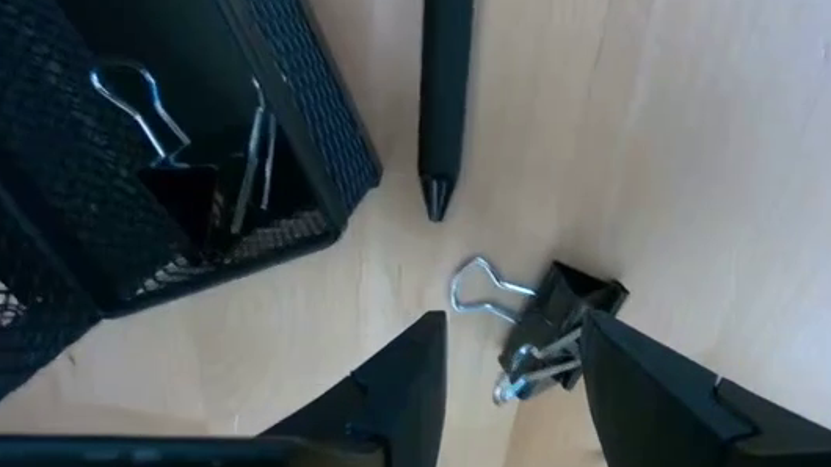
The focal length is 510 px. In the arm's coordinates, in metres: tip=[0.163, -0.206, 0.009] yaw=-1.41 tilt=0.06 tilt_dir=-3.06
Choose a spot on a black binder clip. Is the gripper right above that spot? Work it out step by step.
Black binder clip: pixel (552, 334)
Going straight down, the gripper lands at: (494, 285)
Gap right in the picture ~ 0.015 m
Gap up in the picture ~ -0.008 m
Picture right, in the arm's axes = (cos(yaw), sin(yaw)) = (cos(-1.41), sin(-1.41)) = (0.160, -0.987)
Picture up, in the arm's axes = (-sin(yaw), cos(yaw)) = (0.987, 0.160)
Move = gap right * picture right + gap up * picture up = 0.015 * (0.160, -0.987) + (-0.008) * (0.987, 0.160) = (-0.005, -0.016) m
New position = tip + move = (0.163, -0.206) + (-0.005, -0.016) = (0.158, -0.222) m
Length of the move = sqrt((-0.005)**2 + (-0.016)**2) = 0.017 m
Lined up (within 0.02 m)? 0.017 < 0.02, so yes
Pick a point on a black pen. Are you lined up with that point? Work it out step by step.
Black pen: pixel (447, 74)
Going straight down, the gripper lands at: (494, 285)
Gap right in the picture ~ -0.011 m
Gap up in the picture ~ 0.052 m
Picture right, in the arm's axes = (cos(yaw), sin(yaw)) = (cos(-1.41), sin(-1.41)) = (0.160, -0.987)
Picture up, in the arm's axes = (-sin(yaw), cos(yaw)) = (0.987, 0.160)
Move = gap right * picture right + gap up * picture up = -0.011 * (0.160, -0.987) + 0.052 * (0.987, 0.160) = (0.050, 0.019) m
New position = tip + move = (0.163, -0.206) + (0.050, 0.019) = (0.213, -0.187) m
Length of the move = sqrt(0.050**2 + 0.019**2) = 0.053 m
Lined up (within 0.02 m)? 0.053 >= 0.02, so no
